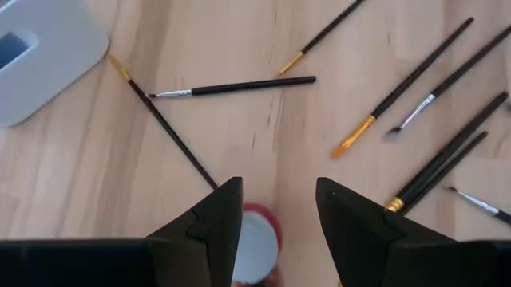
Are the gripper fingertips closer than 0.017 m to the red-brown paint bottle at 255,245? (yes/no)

No

